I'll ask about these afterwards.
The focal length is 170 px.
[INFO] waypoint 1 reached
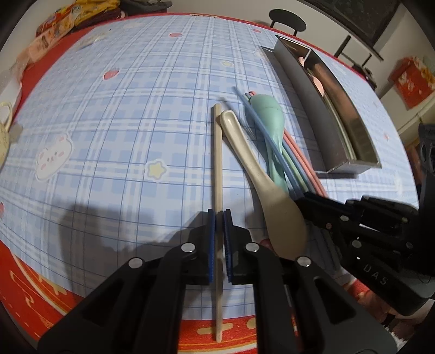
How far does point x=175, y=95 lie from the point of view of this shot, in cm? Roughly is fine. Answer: 17cm.
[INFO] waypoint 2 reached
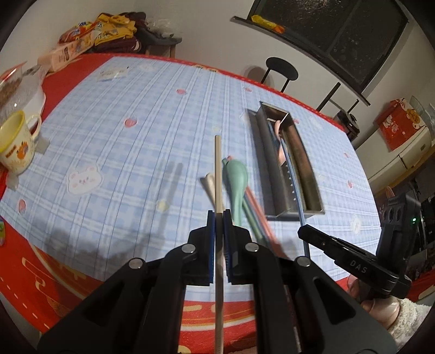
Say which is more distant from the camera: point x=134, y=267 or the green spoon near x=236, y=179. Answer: The green spoon near x=236, y=179.
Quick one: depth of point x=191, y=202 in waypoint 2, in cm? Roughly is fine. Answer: 24cm.
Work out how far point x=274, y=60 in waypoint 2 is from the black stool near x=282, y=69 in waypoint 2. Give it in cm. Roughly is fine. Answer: 8cm.
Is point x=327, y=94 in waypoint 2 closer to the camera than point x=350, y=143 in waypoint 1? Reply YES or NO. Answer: NO.
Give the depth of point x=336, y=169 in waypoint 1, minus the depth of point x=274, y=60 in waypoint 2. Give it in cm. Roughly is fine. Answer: -75cm.
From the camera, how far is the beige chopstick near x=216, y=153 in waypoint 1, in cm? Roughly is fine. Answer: 15cm.
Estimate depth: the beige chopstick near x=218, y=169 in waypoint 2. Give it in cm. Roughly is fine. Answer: 15cm.
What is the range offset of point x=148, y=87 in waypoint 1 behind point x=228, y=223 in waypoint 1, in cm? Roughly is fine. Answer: 7cm.
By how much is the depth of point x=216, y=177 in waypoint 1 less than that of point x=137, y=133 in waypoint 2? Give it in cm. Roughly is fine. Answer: 13cm.
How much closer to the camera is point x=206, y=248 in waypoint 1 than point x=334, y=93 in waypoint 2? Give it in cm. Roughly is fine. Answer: 106cm.
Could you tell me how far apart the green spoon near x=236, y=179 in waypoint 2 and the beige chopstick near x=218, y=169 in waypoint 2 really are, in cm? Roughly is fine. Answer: 12cm.
